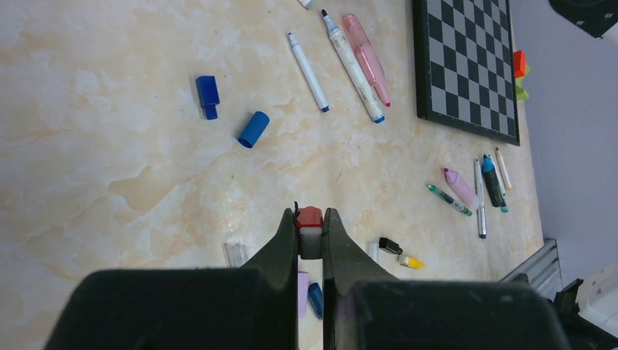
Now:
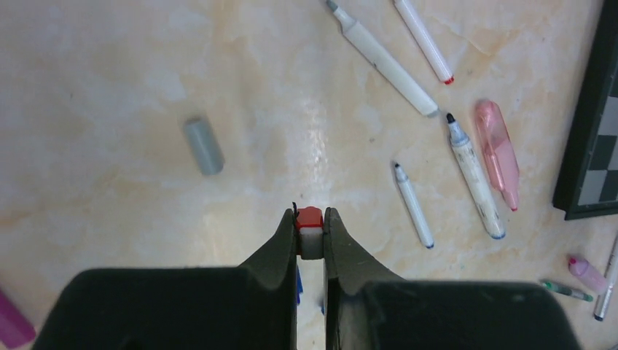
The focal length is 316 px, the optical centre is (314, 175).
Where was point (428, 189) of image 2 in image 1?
[318, 66]
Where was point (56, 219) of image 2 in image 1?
out of view
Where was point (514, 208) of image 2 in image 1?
[387, 103]
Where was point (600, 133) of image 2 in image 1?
[431, 60]
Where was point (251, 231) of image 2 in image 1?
[173, 44]
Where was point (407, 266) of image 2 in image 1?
[310, 127]
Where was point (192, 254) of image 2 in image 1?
[118, 45]
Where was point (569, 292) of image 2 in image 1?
[451, 200]
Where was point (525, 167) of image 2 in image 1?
[390, 78]
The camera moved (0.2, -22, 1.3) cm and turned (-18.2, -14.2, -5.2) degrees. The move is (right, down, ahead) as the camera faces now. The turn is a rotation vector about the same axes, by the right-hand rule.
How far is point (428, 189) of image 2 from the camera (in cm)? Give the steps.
In image 1: (318, 66)
Lens distortion: small
Corrected for the turn = (318, 66) rotated by (18.2, 14.2, 5.2) degrees = (425, -69)
Shift in y = -69 - 189 = -258 px
Pixels from centre = -69 - 175 = -244 px
Depth = (focal length · move down - pixels from centre · move ahead) / shift = (316 · (-22) - (-244) · 1.3) / (-258) = (-6952 - (-317.2)) / (-258) = -6634.8 / (-258) = 25.7 cm
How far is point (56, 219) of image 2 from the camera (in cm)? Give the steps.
In image 1: out of view, so can't triangulate
Depth ≈ 16.0 cm
